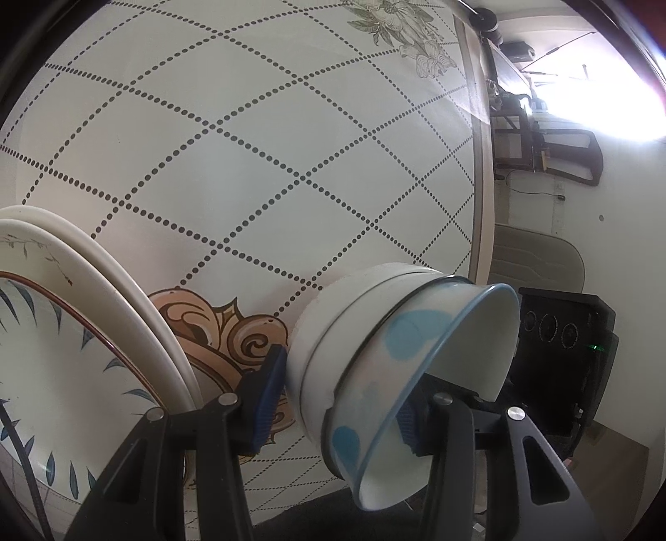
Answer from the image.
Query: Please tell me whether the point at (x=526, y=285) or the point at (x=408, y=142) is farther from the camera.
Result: point at (x=526, y=285)
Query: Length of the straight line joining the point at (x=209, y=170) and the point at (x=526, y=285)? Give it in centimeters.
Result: 85.8
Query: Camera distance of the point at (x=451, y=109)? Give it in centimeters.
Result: 19.3
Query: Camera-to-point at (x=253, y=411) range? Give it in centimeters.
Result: 7.5
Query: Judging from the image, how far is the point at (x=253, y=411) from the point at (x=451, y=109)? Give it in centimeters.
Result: 28.6
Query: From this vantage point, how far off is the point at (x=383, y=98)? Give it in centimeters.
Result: 15.3
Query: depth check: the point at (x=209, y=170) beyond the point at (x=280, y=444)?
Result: No.
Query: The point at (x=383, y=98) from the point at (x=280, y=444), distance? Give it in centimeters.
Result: 30.0
